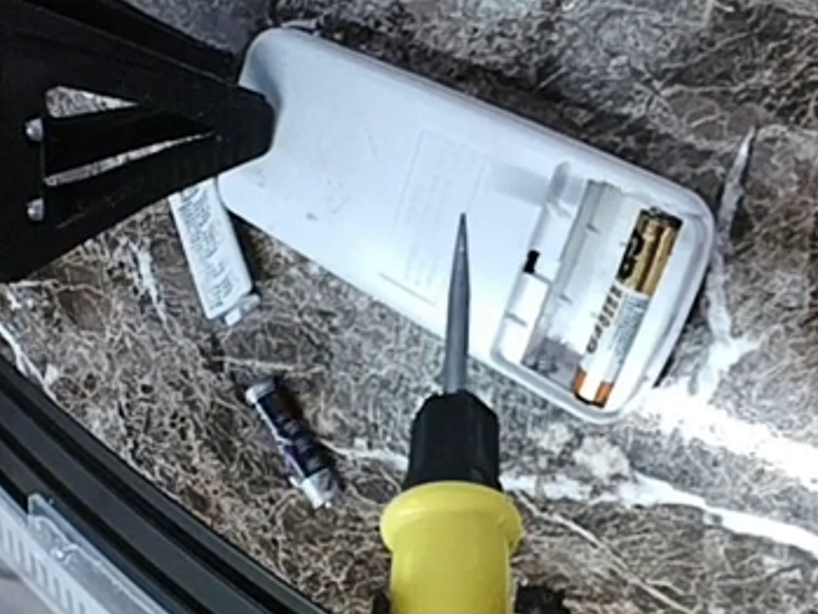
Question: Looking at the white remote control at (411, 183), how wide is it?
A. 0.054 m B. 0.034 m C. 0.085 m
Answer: A

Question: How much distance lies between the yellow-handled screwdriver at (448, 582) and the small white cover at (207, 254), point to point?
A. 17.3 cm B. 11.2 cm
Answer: A

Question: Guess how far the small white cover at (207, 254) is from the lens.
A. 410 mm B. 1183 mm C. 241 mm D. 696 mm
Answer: C

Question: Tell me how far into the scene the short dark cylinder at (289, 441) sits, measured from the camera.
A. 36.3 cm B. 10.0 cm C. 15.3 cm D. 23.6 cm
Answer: D

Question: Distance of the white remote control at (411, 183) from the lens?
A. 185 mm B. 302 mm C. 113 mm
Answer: A

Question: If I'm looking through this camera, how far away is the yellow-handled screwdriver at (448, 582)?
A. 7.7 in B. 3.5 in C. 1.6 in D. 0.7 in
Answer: B

